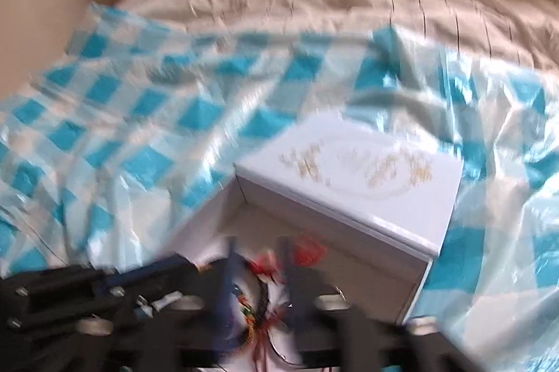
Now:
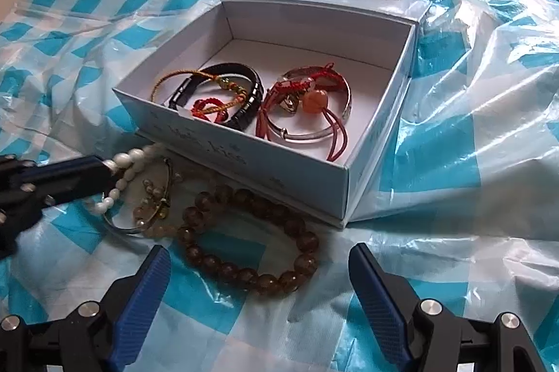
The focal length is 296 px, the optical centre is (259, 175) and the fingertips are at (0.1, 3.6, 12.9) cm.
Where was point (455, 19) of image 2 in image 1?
[482, 206]
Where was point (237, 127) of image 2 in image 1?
[240, 348]
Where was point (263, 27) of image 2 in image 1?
[278, 209]
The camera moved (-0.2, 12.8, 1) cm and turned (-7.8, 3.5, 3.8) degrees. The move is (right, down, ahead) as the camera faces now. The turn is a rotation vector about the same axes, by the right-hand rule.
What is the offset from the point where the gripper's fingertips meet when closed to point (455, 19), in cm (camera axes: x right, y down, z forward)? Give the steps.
Same point in image 1: (482, 206)
Lens distortion: too large to triangulate
Depth ≈ 19.7 cm
Right of the camera ≈ 17.8 cm
Down from the camera ≈ -14.1 cm
Offset = (right, down, depth) - fingertips = (17.8, -14.1, 19.7) - (0.1, 3.6, 12.9) = (17.7, -17.7, 6.8) cm
Between the fingers? no
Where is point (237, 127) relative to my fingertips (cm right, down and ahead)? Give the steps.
Same point in image 1: (240, 348)
Lens distortion: too large to triangulate
Depth ≈ 19.5 cm
Right of the camera = (x - centre x) × depth / focal length = (237 - 259) × 19.5 / 296 = -1.4 cm
Down from the camera = (y - centre y) × depth / focal length = (127 - 175) × 19.5 / 296 = -3.2 cm
Offset = (right, down, depth) - fingertips = (-1.4, -3.2, 19.5) - (0.1, 3.6, 12.9) = (-1.5, -6.8, 6.6) cm
Between the fingers? no
